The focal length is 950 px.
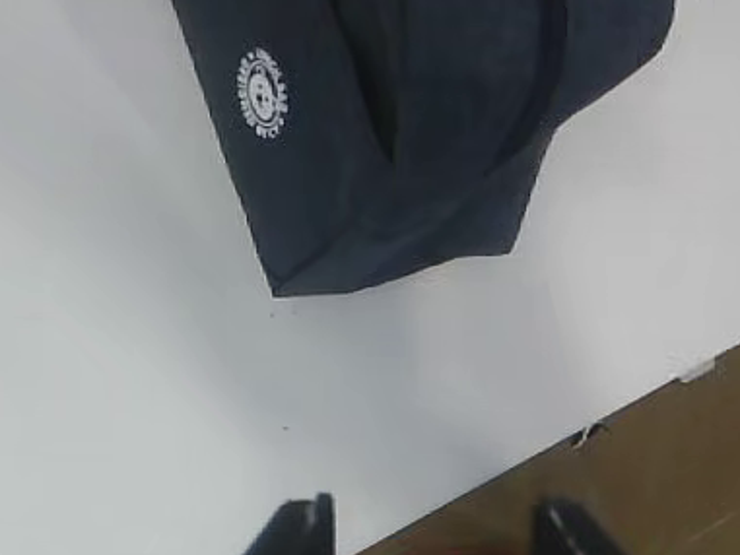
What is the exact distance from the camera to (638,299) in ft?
1.62

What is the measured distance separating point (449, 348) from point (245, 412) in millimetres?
104

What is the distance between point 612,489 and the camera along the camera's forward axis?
1.30 metres

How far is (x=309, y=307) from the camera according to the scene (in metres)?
0.47

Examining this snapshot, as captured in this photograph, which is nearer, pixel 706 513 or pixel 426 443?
pixel 426 443

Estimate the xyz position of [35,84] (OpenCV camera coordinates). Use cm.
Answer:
(-16.2, -9.4, 48.1)

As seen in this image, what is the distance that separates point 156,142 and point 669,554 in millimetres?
1062

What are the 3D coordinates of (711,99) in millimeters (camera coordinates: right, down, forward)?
(192, -99, 534)

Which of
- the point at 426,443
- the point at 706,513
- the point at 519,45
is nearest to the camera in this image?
the point at 519,45

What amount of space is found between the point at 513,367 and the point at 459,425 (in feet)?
0.14

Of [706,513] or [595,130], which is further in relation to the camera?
[706,513]

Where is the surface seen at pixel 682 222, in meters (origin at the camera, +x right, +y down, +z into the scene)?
(0.168, -0.030, 0.509)

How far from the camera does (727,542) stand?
1312 millimetres

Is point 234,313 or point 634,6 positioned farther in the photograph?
point 234,313

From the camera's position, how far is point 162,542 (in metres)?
0.43

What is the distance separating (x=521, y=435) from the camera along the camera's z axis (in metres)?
0.46

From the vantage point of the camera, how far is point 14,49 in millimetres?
485

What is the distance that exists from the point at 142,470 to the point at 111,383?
43mm

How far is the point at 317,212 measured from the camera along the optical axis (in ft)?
1.35

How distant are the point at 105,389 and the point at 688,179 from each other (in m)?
0.32

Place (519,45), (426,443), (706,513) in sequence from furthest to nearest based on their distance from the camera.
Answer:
1. (706,513)
2. (426,443)
3. (519,45)

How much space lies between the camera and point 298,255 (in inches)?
17.11

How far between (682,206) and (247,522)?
0.922 feet
